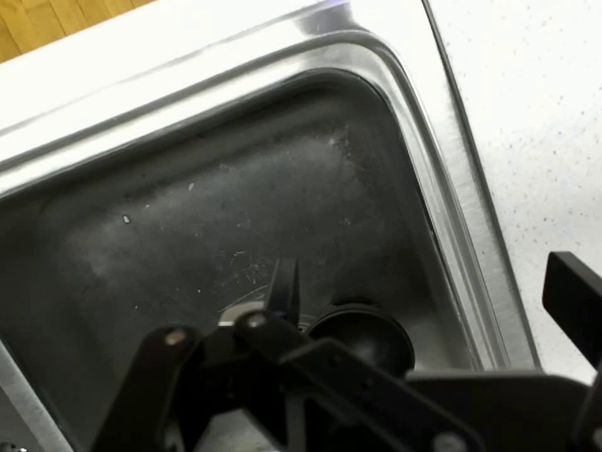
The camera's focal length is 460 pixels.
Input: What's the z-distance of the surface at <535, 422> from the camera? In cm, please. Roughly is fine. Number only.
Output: 8
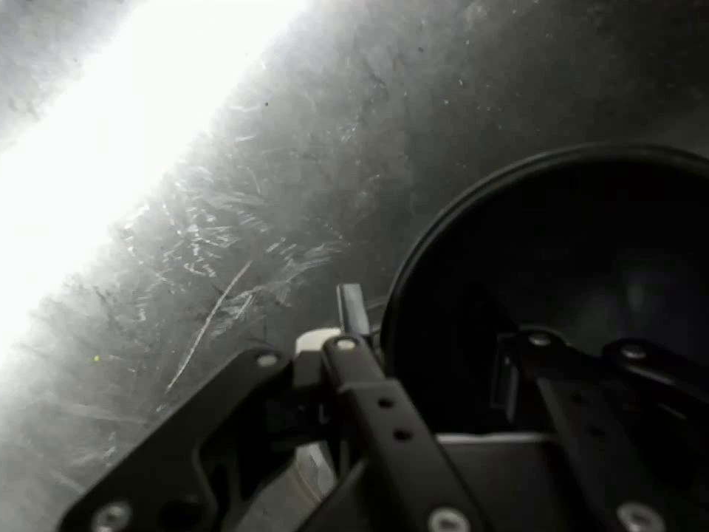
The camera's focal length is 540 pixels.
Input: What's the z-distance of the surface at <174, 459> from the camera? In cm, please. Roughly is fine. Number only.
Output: 9
